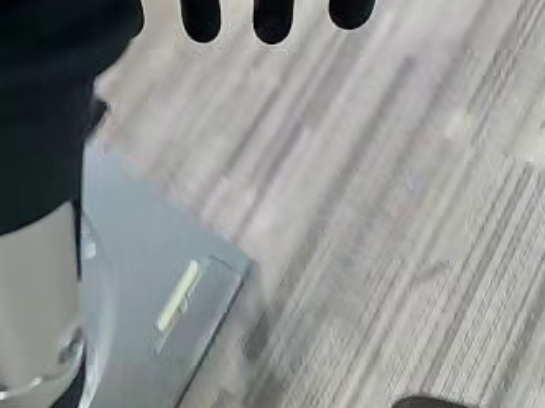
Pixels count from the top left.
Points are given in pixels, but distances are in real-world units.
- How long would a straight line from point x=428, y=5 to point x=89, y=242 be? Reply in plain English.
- From point x=428, y=5 to point x=89, y=242 it is 655 mm.
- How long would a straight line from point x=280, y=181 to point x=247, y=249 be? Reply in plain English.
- From point x=280, y=181 to point x=247, y=249 it is 117 mm.
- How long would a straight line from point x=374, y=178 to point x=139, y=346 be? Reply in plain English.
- From point x=374, y=178 to point x=139, y=346 it is 386 mm.
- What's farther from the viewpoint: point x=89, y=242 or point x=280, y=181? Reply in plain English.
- Depth comparison of point x=89, y=242 and point x=280, y=181: the farther is point x=280, y=181.
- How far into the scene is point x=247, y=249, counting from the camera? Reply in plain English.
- The camera's distance to point x=247, y=249 comes out to 777 mm.
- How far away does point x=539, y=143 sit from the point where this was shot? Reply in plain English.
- From the lens, point x=539, y=143 is about 675 mm away.
